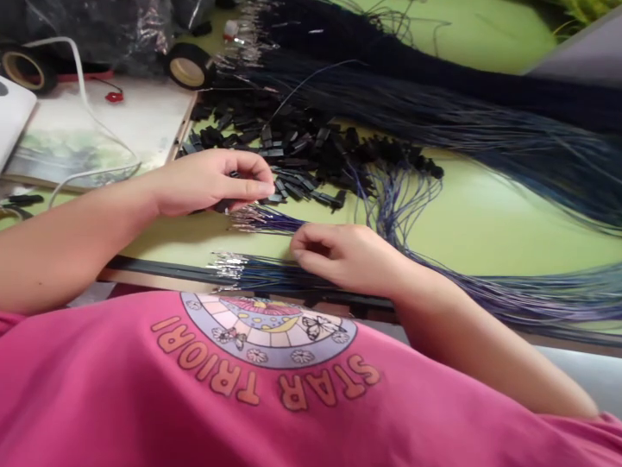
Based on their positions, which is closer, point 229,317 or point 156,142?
point 229,317

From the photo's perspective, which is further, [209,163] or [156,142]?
[156,142]

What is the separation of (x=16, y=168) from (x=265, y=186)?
10.61 inches

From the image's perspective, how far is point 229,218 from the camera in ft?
1.000

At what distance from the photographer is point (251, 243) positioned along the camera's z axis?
1.004 feet

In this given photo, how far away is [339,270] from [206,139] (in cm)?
25.2

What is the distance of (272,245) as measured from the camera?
0.315 metres

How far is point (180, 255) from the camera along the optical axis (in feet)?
0.886

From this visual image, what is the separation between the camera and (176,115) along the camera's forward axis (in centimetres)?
29.5

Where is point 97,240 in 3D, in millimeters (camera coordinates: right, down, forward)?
(-170, 7, 180)

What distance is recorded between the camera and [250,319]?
185mm

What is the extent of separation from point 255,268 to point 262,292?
3.5 centimetres

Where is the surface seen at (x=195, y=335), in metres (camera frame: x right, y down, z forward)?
(-0.070, 0.084, 0.153)

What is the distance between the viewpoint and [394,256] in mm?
252

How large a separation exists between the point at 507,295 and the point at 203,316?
36.2cm

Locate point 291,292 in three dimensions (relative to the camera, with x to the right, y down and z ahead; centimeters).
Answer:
(-2.2, 8.8, 30.8)

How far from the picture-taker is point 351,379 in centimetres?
17.1

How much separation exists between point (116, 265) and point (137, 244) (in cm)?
3.8

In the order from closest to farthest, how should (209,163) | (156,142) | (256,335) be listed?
(256,335) → (209,163) → (156,142)

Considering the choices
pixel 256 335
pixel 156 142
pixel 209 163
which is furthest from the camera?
pixel 156 142

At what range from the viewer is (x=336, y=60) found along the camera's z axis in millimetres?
390

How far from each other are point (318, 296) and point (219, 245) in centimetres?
13.6
